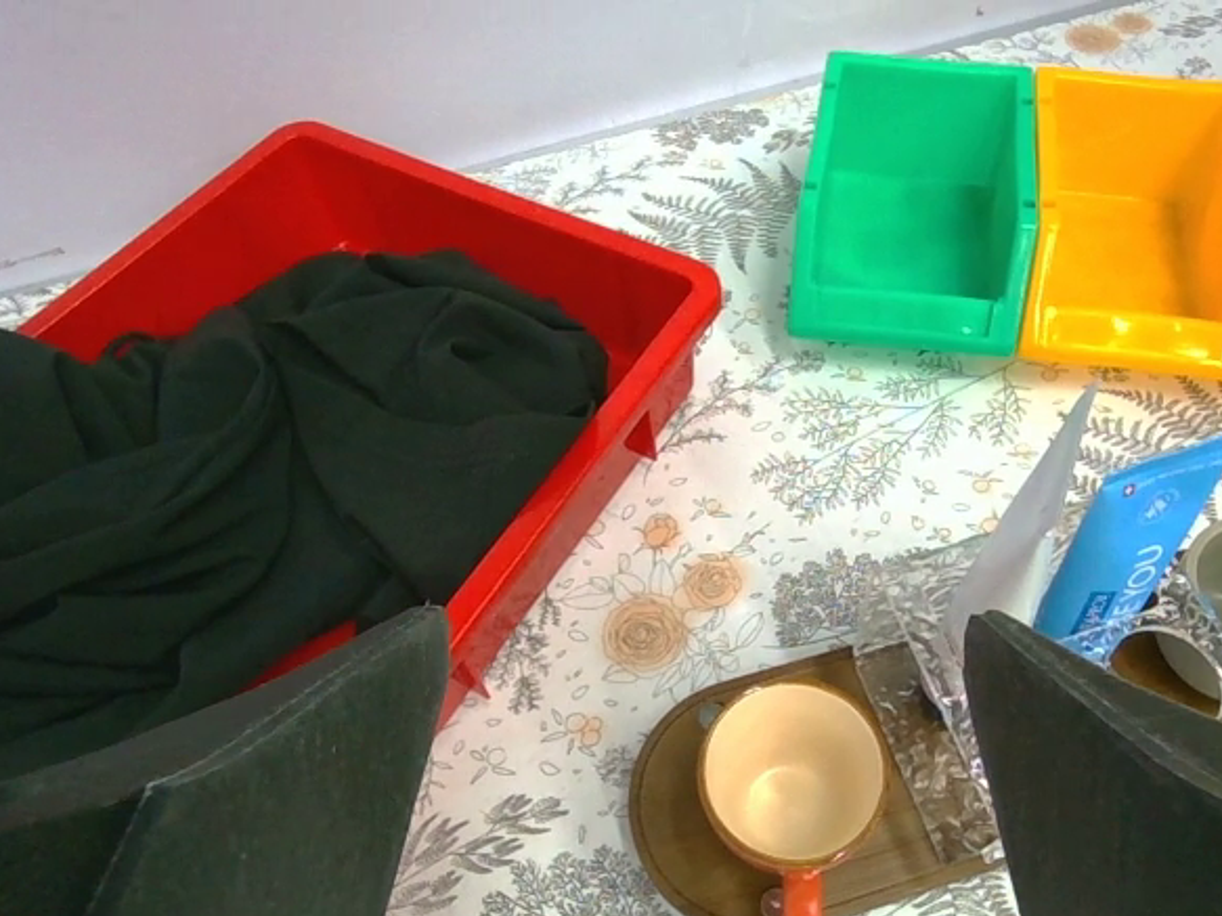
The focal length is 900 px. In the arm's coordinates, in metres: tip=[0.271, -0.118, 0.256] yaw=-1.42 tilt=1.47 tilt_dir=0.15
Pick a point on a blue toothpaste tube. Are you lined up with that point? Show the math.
Blue toothpaste tube: pixel (1145, 508)
Where the gripper would land if lowered vertically: (739, 900)
Offset right in the picture ≈ 0.122 m
Offset up in the picture ≈ 0.080 m
Picture right, in the arm's axes = (cos(yaw), sin(yaw)) = (cos(-1.42), sin(-1.42)) = (0.150, -0.989)
Picture up, in the arm's axes = (-sin(yaw), cos(yaw)) = (0.989, 0.150)
Move = offset right × picture right + offset up × picture up = 0.122 × (0.150, -0.989) + 0.080 × (0.989, 0.150) = (0.097, -0.109) m
New position = tip + move = (0.271, -0.118) + (0.097, -0.109) = (0.368, -0.227) m
Length of the move = √(0.097² + (-0.109)²) = 0.146 m
Lined up (within 0.02 m)? 0.146 ≥ 0.02, so no
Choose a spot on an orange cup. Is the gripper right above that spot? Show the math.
Orange cup: pixel (793, 755)
Where the gripper would land if lowered vertically: (739, 900)
Offset right in the picture ≈ 0.021 m
Offset up in the picture ≈ 0.037 m
Picture right, in the arm's axes = (cos(yaw), sin(yaw)) = (cos(-1.42), sin(-1.42)) = (0.150, -0.989)
Picture up, in the arm's axes = (-sin(yaw), cos(yaw)) = (0.989, 0.150)
Move = offset right × picture right + offset up × picture up = 0.021 × (0.150, -0.989) + 0.037 × (0.989, 0.150) = (0.040, -0.015) m
New position = tip + move = (0.271, -0.118) + (0.040, -0.015) = (0.311, -0.133) m
Length of the move = √(0.040² + (-0.015)²) = 0.043 m
Lined up (within 0.02 m)? 0.043 ≥ 0.02, so no
